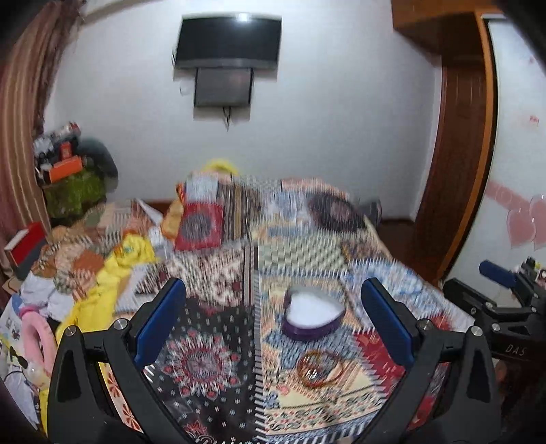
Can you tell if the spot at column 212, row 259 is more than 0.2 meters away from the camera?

Yes.

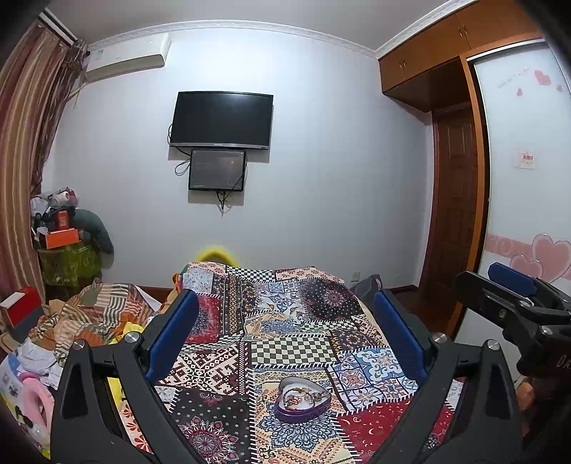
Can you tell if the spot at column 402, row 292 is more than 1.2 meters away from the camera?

Yes.

